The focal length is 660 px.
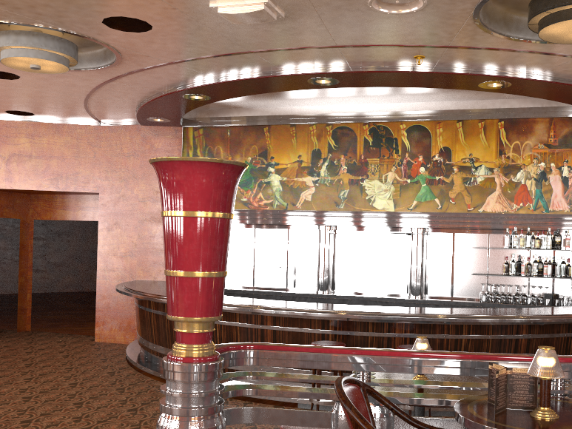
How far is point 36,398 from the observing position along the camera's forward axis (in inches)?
275

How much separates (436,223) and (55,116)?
6.18 m

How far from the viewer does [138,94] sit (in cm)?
878

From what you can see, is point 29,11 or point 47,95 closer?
point 29,11

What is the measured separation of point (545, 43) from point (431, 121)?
3.58 meters

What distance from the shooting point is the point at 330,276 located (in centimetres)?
994

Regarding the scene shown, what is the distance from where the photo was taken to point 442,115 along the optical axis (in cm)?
934

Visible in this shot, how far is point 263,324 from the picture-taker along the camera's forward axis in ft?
23.2

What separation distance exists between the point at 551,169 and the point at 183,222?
7.56m

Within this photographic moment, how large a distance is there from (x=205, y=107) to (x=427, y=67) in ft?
14.9

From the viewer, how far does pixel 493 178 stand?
29.9 ft

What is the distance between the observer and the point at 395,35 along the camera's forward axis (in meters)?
5.92

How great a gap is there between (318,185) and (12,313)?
8.64 m

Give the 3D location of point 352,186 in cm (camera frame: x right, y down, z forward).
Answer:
(100, -41, 982)

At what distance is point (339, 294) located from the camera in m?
9.75

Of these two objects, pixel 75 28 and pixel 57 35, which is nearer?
pixel 75 28

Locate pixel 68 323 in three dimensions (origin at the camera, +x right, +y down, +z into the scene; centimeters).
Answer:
(-441, 222, 1347)

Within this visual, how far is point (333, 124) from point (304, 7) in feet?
15.4

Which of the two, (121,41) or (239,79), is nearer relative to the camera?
(121,41)

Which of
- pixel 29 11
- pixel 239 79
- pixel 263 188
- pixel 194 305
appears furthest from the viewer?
pixel 263 188

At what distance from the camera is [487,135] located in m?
9.18

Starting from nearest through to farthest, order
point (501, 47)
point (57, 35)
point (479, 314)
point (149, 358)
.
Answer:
1. point (501, 47)
2. point (479, 314)
3. point (57, 35)
4. point (149, 358)

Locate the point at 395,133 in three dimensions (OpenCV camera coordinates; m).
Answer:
(1.61, -1.19, 9.64)
